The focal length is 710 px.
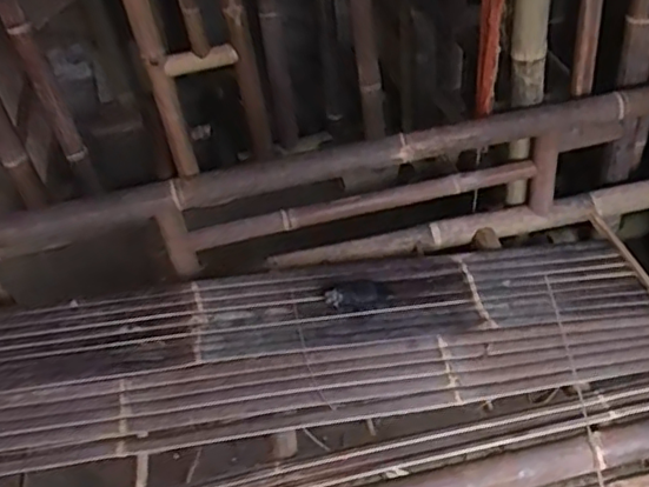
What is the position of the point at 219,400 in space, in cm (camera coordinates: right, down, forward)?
(-18.2, 27.6, 123.8)

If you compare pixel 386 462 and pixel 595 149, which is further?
pixel 595 149

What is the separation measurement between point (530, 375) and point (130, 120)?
1.87 meters

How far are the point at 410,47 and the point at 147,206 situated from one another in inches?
35.66

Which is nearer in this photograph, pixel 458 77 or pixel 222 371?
pixel 222 371

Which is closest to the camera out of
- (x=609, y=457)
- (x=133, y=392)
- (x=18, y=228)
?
(x=609, y=457)

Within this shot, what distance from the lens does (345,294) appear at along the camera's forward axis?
1393 mm

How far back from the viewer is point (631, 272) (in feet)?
4.74

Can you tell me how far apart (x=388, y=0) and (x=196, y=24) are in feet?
1.69

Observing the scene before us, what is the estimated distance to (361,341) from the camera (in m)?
1.32

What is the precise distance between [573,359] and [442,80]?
1.05 meters

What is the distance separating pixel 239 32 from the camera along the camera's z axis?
2016 mm

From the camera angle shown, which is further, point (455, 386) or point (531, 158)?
point (531, 158)

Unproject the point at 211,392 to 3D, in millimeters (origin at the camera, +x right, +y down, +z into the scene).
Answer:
(-199, 264, 1253)

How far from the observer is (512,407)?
1.20 metres

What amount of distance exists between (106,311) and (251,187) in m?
0.37

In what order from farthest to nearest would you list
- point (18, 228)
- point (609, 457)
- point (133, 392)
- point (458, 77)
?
point (458, 77) → point (18, 228) → point (133, 392) → point (609, 457)

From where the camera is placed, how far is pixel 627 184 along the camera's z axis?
1.58 metres

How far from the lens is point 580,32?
137.3 centimetres

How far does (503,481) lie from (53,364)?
0.81m

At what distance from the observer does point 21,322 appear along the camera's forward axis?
1.39 meters

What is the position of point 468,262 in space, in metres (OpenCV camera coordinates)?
(0.299, 0.041, 1.465)

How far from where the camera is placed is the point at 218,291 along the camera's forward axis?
56.37 inches
